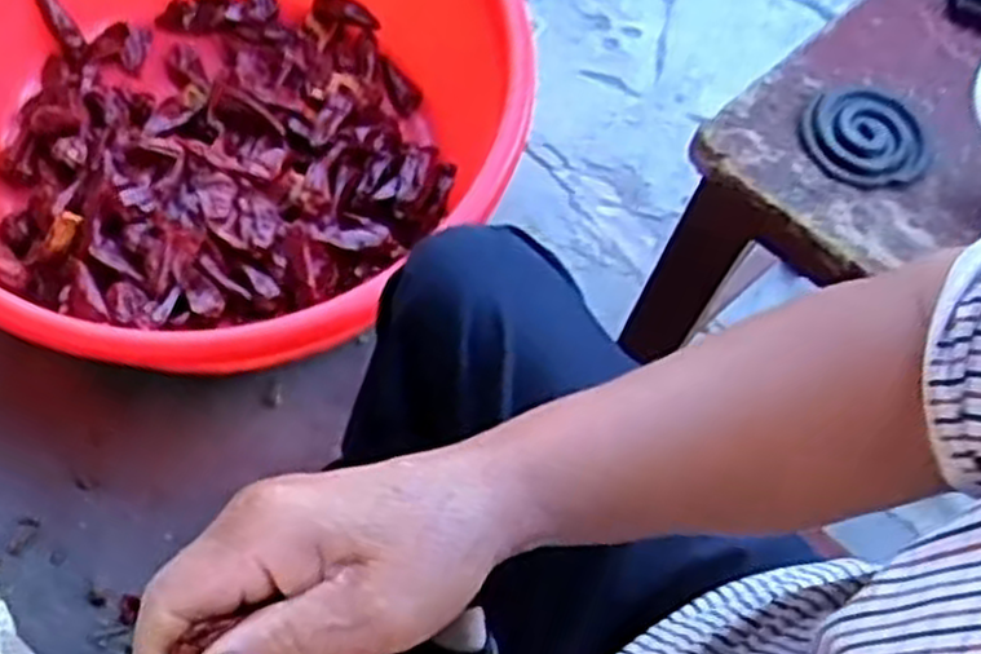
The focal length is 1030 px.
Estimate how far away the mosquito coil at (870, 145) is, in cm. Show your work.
Opposite edges: (799, 140), (926, 140)
True size ~ 6.6 cm
Size in the image = 926 - 799 = 127 px
Distance = focal length * true size / size in the image = 1030 * 6.6 / 127 = 53.5 cm
